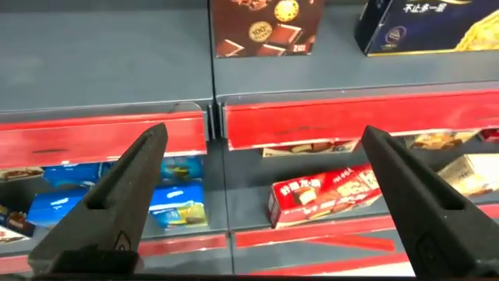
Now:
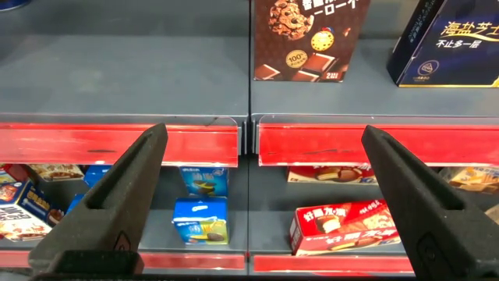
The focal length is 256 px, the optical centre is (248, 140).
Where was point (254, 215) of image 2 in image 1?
[232, 194]
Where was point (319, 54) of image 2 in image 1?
[284, 25]
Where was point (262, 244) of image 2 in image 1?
[242, 221]
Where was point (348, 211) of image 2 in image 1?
[322, 181]
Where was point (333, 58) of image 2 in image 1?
[299, 29]
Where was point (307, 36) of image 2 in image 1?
[270, 5]
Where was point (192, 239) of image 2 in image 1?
[171, 224]
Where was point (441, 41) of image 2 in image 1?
[408, 6]
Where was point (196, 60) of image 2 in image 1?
[150, 38]
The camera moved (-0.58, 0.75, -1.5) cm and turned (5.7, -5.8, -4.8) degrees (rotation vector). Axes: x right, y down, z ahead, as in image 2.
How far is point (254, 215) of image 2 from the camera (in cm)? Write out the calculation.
In image 1: (232, 194)
Lens distortion: small
Without the rotation = (232, 194) rotated by (-5.7, 5.8, 4.8) degrees = (252, 221)
Shift in y = 221 - 215 = 6 px, too small to triangulate
Depth ≈ 62.0 cm
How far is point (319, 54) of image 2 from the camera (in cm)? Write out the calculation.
In image 1: (284, 25)
Lens distortion: small
Without the rotation = (284, 25) rotated by (-5.7, 5.8, 4.8) degrees = (317, 57)
Shift in y = 57 - 54 = 3 px, too small to triangulate
Depth ≈ 24.0 cm
